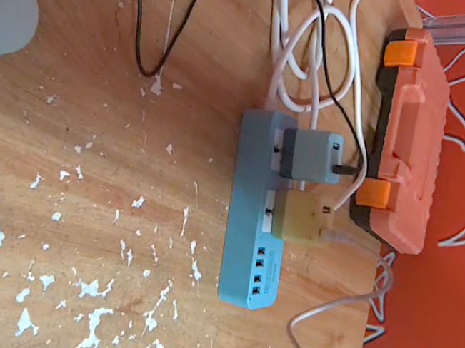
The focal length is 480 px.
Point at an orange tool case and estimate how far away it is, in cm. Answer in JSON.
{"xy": [405, 146], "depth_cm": 64.1}
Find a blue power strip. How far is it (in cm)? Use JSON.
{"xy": [254, 205], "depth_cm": 40.2}
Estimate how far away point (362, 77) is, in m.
0.627
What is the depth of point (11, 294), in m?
0.262
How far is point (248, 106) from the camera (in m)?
0.427
